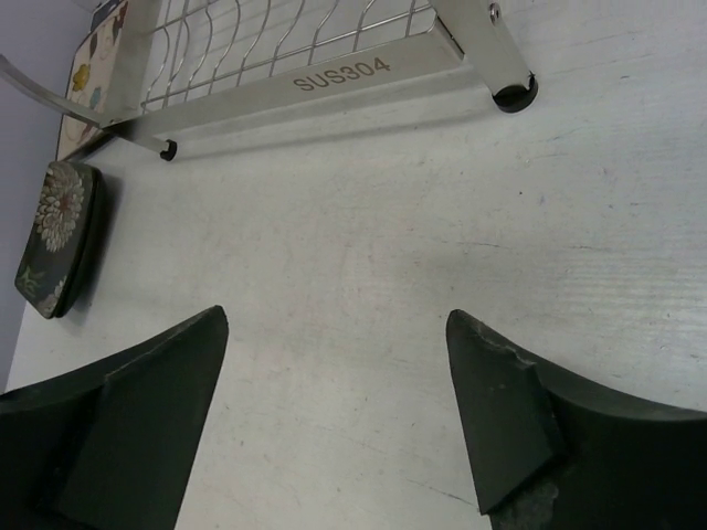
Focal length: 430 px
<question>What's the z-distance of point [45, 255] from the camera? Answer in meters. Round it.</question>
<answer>0.60 m</answer>
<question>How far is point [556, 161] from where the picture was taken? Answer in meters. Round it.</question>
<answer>0.22 m</answer>
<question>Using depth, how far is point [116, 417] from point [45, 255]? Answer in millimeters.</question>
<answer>644 mm</answer>
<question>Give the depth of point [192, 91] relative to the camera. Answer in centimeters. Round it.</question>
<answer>47 cm</answer>
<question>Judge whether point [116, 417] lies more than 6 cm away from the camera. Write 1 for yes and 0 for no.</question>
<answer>1</answer>
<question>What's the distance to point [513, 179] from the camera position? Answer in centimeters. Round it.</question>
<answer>23 cm</answer>
